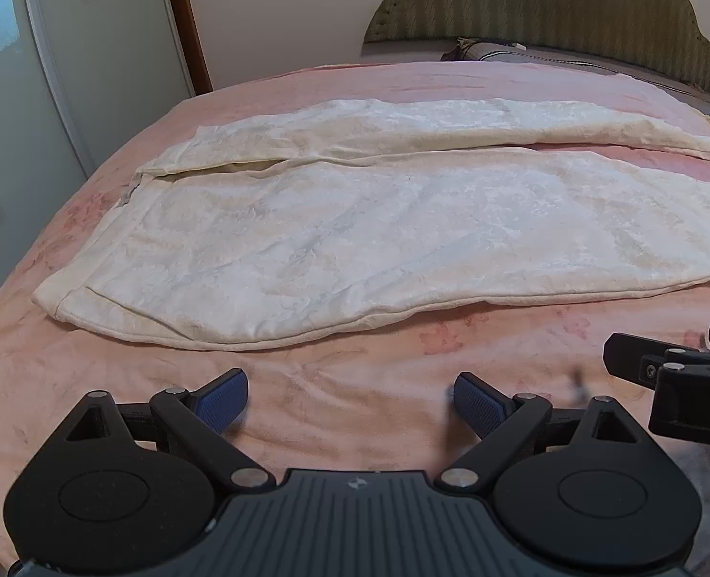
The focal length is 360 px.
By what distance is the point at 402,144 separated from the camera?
0.309m

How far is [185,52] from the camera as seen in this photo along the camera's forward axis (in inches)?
46.97

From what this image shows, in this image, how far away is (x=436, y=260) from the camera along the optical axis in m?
0.203

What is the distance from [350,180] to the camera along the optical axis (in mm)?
286

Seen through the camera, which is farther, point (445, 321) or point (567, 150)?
point (567, 150)

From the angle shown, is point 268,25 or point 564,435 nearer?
point 564,435

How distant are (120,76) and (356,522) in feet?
4.354

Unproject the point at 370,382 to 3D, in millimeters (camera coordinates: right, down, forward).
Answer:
(7, 43, 159)

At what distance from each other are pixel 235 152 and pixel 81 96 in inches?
33.67

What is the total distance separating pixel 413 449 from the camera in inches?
5.25

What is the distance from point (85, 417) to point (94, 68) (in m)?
1.179

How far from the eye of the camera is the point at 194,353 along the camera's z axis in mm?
178

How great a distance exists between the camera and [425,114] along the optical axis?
0.342 metres

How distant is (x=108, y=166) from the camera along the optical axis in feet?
1.380

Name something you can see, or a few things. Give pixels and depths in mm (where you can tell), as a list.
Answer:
- padded green headboard [552, 11]
- pillow [495, 50]: 999 mm
- pink bedspread [120, 352]: 184 mm

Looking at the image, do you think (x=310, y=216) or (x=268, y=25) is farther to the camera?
(x=268, y=25)

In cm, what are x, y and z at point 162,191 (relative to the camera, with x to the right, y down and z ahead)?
(-19.8, -10.0, 32.2)

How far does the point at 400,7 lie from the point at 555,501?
157.6 centimetres
